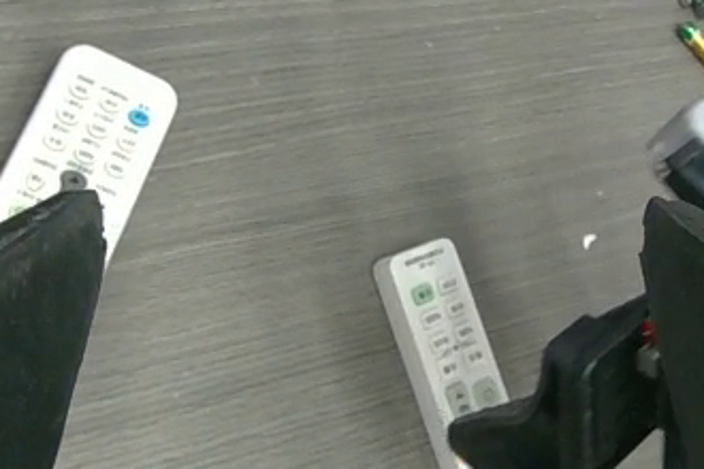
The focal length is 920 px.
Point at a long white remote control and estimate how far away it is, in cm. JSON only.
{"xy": [105, 107], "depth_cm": 36.2}
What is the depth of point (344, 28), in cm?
44.9
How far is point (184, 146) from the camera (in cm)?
39.7
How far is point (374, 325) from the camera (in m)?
0.414
